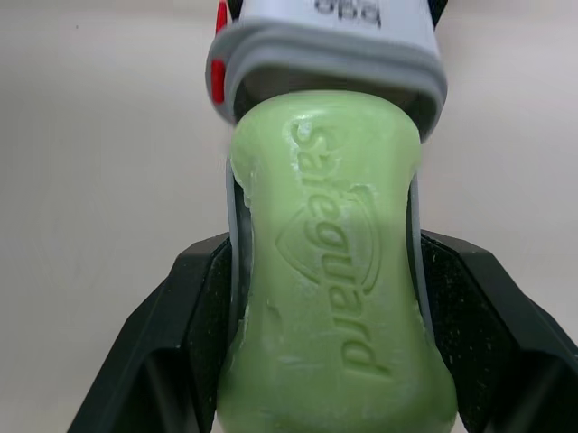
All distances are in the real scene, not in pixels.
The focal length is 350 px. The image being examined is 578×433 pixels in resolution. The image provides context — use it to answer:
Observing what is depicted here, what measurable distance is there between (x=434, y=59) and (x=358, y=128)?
0.027m

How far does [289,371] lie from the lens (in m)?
0.065

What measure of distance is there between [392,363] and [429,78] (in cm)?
6.4

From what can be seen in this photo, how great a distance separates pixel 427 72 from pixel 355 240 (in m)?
0.045

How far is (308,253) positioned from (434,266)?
0.103 ft

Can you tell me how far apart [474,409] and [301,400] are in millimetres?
32

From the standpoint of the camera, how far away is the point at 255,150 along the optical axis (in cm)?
7.9

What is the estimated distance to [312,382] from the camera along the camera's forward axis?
0.212ft

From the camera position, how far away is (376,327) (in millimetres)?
67

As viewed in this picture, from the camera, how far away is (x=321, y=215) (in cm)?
7.1

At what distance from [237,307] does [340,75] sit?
0.191 feet

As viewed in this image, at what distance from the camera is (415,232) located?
85mm

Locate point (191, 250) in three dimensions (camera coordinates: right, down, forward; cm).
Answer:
(-2.2, 0.7, 7.9)

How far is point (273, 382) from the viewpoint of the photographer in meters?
0.065

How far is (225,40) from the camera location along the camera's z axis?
0.081 meters

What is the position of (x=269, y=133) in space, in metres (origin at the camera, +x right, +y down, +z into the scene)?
(-0.005, -0.019, 0.080)

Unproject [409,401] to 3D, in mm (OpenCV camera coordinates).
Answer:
(22, 34, 64)

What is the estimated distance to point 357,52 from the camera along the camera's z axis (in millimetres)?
79
